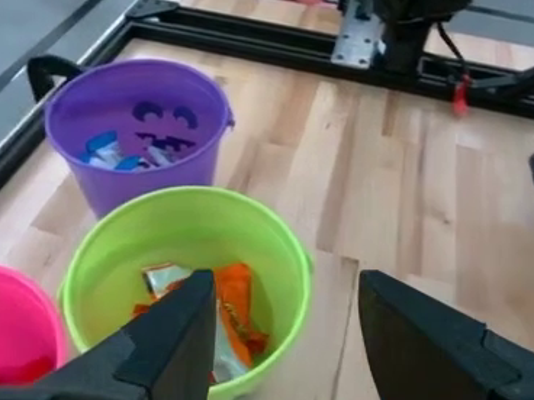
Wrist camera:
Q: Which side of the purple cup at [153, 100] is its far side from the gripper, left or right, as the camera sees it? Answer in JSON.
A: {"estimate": "left"}
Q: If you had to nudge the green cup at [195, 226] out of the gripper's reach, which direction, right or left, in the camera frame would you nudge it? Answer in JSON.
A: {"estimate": "left"}
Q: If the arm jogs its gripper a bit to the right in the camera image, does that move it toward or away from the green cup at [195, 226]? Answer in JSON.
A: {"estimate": "away from"}
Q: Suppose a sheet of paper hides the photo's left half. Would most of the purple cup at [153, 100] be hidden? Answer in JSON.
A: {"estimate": "yes"}
